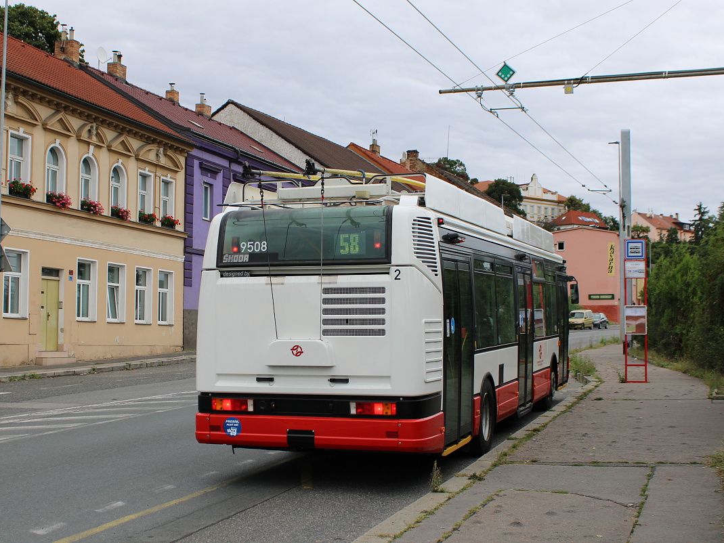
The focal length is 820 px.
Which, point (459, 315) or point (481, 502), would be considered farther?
point (459, 315)

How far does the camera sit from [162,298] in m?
31.9

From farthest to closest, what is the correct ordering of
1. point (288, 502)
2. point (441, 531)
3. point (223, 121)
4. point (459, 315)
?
point (223, 121) > point (459, 315) > point (288, 502) > point (441, 531)

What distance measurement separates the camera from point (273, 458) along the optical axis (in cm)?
960

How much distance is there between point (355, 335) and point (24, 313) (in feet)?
63.3

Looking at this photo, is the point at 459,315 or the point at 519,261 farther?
the point at 519,261

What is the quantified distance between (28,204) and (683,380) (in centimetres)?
1861

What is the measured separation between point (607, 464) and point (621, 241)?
2639 centimetres

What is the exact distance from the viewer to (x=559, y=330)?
15.6 meters

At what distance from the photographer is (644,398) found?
15444 mm

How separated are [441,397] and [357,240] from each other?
5.68ft

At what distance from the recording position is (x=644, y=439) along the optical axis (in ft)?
34.4

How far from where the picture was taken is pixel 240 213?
27.1 feet

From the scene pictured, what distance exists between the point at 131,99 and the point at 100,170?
6.63 m

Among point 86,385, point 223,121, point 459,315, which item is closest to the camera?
point 459,315

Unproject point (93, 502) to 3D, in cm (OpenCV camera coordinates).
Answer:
(-235, 201, 712)

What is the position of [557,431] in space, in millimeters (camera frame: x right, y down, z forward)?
(2667, 2191, 11230)

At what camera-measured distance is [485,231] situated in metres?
10.2

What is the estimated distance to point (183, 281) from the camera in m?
33.1

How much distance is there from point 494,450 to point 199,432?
366 centimetres

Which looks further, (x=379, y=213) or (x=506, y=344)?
(x=506, y=344)

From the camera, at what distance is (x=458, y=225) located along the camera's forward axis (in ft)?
29.5

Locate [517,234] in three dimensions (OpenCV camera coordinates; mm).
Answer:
(2359, -559, 12430)
